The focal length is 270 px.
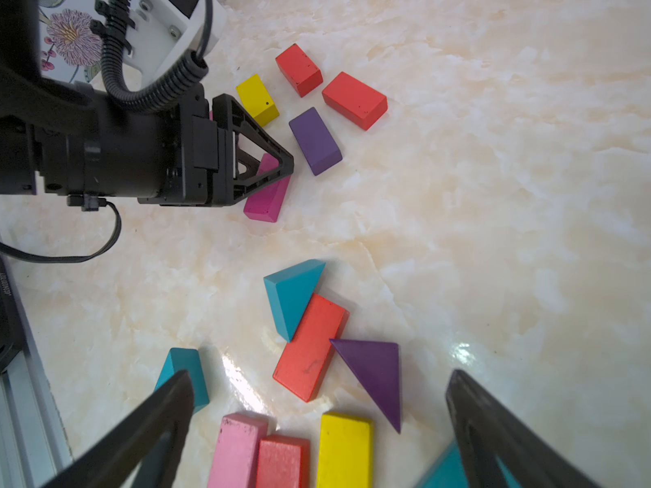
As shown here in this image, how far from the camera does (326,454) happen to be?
16.1 centimetres

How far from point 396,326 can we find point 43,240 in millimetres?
441

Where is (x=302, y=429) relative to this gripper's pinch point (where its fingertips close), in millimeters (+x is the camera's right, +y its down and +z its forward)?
(-14, 67, 87)

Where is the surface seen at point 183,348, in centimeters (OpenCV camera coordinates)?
(-12.0, 8.2, 23.0)

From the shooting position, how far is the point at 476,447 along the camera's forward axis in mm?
83

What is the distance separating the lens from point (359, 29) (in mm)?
303

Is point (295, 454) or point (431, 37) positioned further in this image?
point (431, 37)

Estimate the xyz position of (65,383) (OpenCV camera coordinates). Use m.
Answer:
(-0.243, 0.122, 0.253)

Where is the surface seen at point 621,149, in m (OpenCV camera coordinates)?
(0.199, -0.059, 0.187)

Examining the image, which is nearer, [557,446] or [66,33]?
[557,446]

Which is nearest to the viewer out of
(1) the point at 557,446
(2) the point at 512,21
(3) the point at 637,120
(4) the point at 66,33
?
(1) the point at 557,446

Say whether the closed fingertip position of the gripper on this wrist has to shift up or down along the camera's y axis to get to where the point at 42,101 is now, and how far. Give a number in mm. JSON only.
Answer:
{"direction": "up", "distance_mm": 94}

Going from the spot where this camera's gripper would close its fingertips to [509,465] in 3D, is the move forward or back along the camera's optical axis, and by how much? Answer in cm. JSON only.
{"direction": "back", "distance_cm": 3.0}

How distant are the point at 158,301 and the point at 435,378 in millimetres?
241

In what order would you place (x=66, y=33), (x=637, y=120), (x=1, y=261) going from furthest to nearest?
1. (x=66, y=33)
2. (x=1, y=261)
3. (x=637, y=120)

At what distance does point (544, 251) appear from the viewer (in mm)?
179

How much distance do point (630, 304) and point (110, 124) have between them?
0.961 ft

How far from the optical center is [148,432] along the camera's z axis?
0.07m

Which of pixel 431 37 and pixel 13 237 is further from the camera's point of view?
pixel 13 237

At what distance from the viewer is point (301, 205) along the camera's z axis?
244 mm

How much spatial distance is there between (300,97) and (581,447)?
1.073 ft

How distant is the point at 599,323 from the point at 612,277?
0.03 m

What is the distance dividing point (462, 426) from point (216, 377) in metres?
0.18

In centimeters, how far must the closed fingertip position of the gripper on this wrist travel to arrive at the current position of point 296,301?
9.4

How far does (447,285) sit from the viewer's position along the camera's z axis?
18.9 cm

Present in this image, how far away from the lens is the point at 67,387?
25.1 centimetres

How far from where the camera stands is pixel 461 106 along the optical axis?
0.23m
